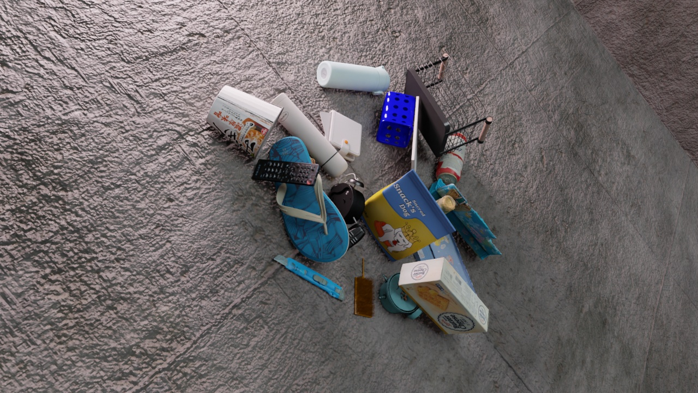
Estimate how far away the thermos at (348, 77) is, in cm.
130.7
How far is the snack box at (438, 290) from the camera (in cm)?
106.7
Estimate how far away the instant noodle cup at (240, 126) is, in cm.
102.3
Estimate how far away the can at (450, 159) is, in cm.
139.4
